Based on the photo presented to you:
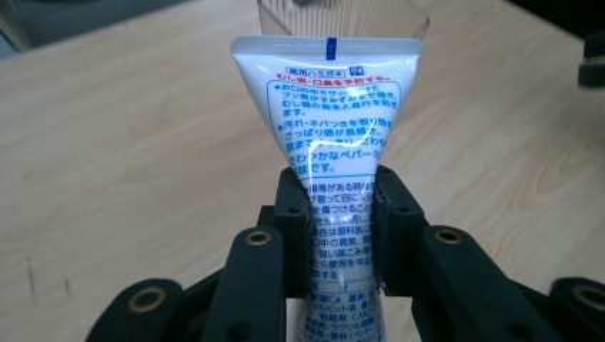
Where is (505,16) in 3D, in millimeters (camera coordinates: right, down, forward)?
(291, -223, 440)

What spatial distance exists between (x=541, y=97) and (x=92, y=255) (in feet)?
1.561

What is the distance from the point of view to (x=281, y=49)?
9.7cm

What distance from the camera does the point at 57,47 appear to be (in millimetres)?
369

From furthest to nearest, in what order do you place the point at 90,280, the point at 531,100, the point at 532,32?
the point at 532,32 → the point at 531,100 → the point at 90,280

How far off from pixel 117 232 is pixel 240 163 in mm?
116

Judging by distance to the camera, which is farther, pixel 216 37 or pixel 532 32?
pixel 532 32

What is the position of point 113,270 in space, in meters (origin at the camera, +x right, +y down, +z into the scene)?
(-0.144, 0.075, 0.234)

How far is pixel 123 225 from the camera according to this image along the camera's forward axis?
0.830 ft

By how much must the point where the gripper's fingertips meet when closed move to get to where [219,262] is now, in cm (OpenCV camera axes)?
(-7.4, 6.4, 12.6)

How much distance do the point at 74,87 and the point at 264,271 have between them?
38.0 centimetres

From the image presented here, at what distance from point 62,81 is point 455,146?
1.398 ft

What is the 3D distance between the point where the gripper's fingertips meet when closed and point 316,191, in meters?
0.024

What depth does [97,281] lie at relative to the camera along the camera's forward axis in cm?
22.9

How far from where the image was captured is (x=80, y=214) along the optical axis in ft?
0.842

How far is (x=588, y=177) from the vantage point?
294mm

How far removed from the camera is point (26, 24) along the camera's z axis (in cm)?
133.6

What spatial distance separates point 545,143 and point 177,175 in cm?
36.6

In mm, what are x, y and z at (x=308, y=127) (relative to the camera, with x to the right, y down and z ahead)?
(2, -13, 93)

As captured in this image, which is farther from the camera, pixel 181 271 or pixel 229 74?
pixel 229 74

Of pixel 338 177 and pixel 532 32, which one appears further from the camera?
pixel 532 32

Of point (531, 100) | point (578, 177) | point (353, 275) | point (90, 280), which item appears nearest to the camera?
point (353, 275)

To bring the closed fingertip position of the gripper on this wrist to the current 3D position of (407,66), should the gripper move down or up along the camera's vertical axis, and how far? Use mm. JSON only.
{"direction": "up", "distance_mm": 41}

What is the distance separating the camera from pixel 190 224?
25.5 cm

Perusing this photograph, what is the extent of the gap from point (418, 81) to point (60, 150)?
0.379 meters

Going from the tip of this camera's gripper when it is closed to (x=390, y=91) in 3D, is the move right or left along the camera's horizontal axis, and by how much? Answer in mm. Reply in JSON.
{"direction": "right", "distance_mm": 17}

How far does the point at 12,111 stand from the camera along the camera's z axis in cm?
31.3
